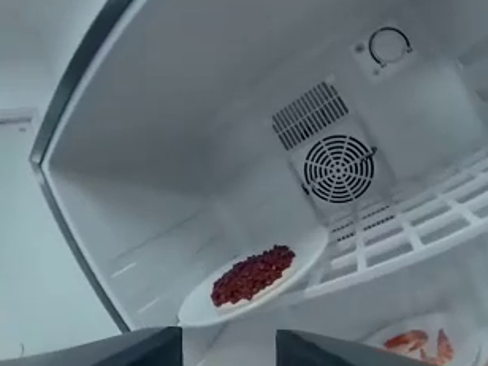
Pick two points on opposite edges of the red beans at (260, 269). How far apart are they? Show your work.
Physical size ≈ 8.5 cm
Opposite edges: (212, 303), (291, 249)
Size in pixels = √((291 − 212)² + (303 − 249)²) = 96 px
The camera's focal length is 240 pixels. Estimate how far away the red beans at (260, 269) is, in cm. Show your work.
Depth = focal length × physical size ÷ size in pixels = 240 × 8.5 ÷ 96 = 21.2 cm
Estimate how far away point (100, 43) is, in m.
0.119
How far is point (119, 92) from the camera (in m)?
0.157
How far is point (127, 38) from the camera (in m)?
0.117
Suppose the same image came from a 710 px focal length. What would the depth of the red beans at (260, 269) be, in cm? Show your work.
Depth = focal length × physical size ÷ size in pixels = 710 × 8.5 ÷ 96 = 62.9 cm
